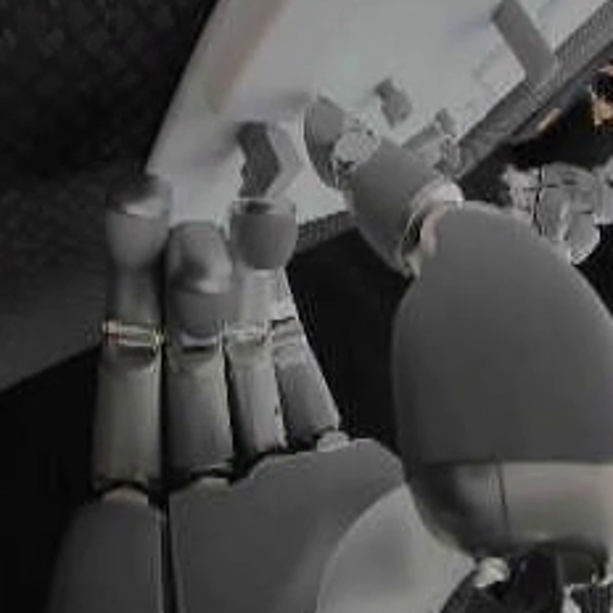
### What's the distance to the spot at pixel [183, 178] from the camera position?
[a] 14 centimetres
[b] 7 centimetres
a

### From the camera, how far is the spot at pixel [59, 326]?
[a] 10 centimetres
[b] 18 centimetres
b

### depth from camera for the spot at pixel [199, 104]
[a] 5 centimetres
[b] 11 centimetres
b

